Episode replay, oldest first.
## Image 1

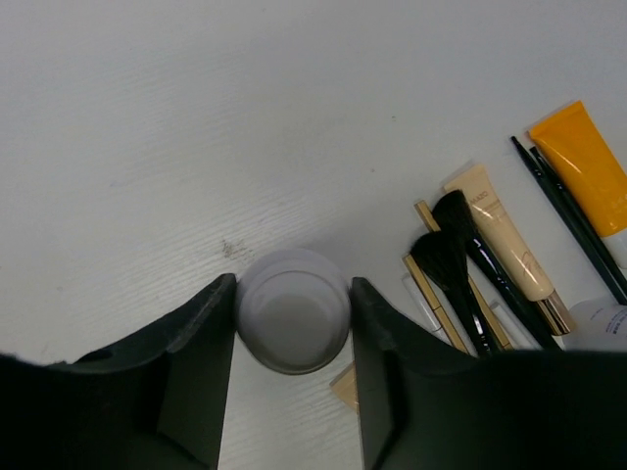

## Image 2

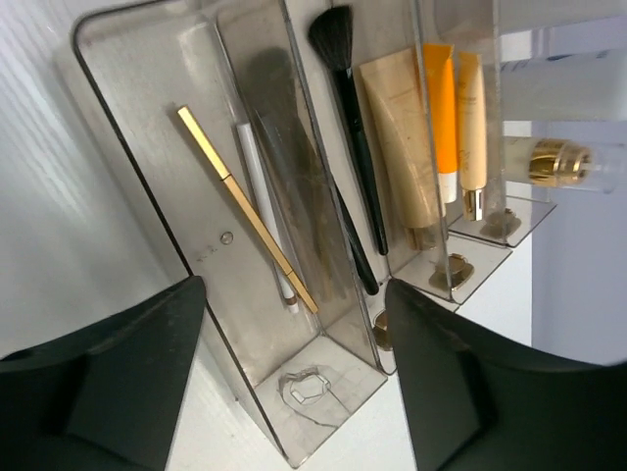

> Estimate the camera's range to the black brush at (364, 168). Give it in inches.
10.4
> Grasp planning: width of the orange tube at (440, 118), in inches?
0.6
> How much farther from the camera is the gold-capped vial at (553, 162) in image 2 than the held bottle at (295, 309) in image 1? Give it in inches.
6.1
